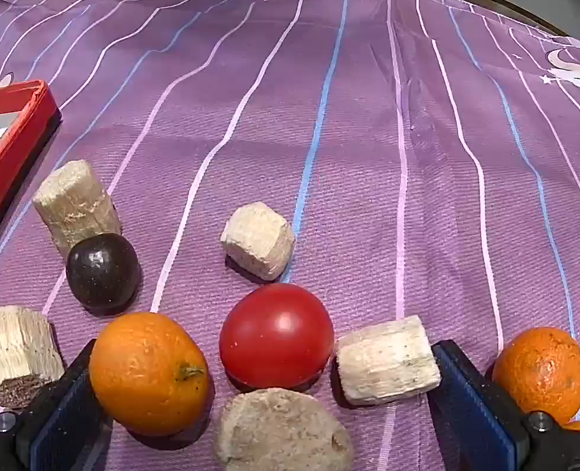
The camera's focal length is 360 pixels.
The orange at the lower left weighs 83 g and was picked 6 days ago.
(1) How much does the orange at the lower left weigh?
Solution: The orange at the lower left weighs 83 g.
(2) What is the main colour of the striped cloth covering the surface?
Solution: Purple
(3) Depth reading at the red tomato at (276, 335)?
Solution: ~92 mm.
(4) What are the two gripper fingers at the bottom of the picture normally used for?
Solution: They are used for grasping and holding objects.
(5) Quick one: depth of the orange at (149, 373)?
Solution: ~79 mm.
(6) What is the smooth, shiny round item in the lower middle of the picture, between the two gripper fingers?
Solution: It looks like a red tomato.
